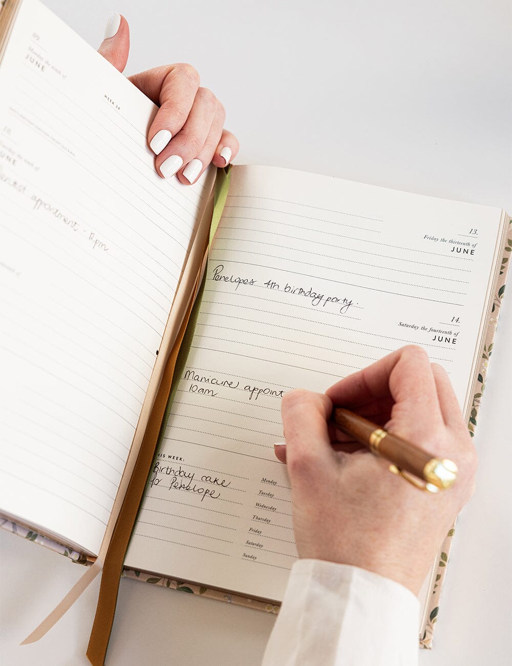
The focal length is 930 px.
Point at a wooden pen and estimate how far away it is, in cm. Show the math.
Location: (398, 452)
Endpoints: (333, 412), (452, 484)
Apparent size = sqrt((452 - 333)^2 + (484 - 412)^2) = 139 px
Physical size: about 6.2 cm
Distance from the camera = focal length * physical size / apparent size = 930 * 6.2 / 139 = 41.5 cm
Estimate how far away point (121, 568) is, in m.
0.50
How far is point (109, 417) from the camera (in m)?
0.51
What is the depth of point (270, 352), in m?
0.54
